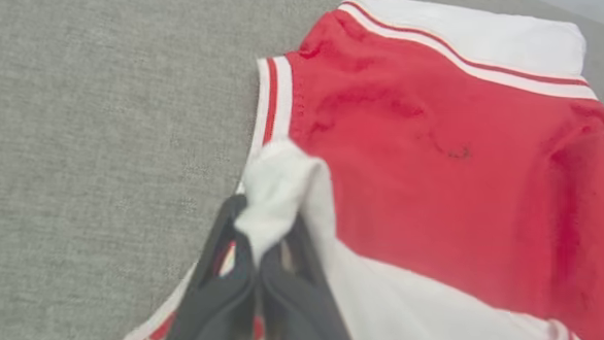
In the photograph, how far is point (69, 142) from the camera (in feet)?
0.62

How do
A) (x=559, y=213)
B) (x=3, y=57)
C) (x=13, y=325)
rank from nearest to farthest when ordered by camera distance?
(x=13, y=325)
(x=3, y=57)
(x=559, y=213)

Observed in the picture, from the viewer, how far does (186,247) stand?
0.18m

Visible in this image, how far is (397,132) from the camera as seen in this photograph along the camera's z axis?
0.24m

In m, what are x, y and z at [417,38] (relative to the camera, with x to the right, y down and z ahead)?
(0.063, -0.072, 0.281)

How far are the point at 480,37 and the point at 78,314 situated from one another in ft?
0.85

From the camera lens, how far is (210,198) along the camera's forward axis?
0.20m

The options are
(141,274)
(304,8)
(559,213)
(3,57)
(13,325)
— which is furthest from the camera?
(304,8)

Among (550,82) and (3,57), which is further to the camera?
(550,82)

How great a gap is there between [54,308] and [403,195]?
0.14 metres

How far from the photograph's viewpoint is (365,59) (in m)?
0.25

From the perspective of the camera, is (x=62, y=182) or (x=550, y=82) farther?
(x=550, y=82)

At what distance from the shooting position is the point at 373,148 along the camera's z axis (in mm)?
230

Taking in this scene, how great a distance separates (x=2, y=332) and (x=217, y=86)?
0.14m

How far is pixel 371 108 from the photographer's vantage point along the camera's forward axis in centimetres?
24.3

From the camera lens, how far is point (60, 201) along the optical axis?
17.4cm

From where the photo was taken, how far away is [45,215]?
16.9 centimetres

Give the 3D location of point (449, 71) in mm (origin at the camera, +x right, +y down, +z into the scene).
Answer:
(78, -53, 273)

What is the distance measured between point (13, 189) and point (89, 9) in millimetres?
106

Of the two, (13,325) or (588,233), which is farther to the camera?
(588,233)

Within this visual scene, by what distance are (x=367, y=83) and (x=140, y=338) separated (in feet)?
0.50

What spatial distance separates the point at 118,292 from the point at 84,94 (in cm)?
8.8

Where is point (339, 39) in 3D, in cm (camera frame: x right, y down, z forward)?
(1.8, -6.5, 25.4)
